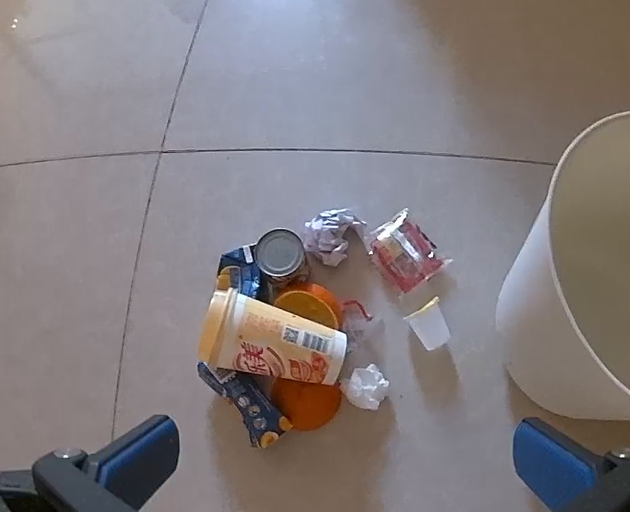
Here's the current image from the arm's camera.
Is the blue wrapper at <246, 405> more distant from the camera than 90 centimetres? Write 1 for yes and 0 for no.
0
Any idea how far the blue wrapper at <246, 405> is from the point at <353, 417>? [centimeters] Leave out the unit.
11.6
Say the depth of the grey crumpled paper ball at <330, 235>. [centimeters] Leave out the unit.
56.4
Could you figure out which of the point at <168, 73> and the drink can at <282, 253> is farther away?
point at <168, 73>
